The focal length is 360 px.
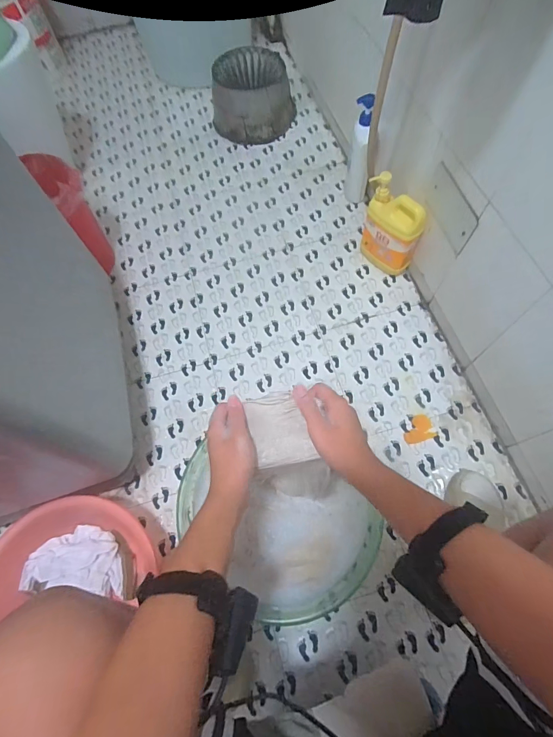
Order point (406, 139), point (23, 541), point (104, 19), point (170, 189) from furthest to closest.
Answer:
1. point (104, 19)
2. point (170, 189)
3. point (406, 139)
4. point (23, 541)

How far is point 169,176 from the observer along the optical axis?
122.9cm

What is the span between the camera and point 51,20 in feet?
4.824

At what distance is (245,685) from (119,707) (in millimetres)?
527

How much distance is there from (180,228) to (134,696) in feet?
3.639

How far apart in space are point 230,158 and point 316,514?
118.9 cm

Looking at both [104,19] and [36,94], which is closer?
[36,94]

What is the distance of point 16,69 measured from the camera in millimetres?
896

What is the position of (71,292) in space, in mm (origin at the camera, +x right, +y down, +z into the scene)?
(-402, -150, 713)

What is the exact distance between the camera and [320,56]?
123.6cm

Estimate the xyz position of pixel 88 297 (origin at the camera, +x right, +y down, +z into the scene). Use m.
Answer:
(-0.384, -0.145, 0.745)

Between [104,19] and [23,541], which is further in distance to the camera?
[104,19]

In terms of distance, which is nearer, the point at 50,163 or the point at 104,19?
the point at 50,163

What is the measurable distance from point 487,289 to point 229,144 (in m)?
1.016

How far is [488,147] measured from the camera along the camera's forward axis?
63.2cm

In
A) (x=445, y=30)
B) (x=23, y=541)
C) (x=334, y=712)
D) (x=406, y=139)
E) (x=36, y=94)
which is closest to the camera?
(x=334, y=712)

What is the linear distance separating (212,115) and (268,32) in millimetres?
499

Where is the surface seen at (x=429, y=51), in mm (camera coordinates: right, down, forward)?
(294, -610, 699)

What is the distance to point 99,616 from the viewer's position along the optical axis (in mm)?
336

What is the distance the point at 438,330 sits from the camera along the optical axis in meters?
0.945

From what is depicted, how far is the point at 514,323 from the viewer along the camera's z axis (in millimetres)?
696

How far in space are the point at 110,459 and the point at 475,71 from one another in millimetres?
966

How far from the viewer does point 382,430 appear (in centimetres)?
85.5
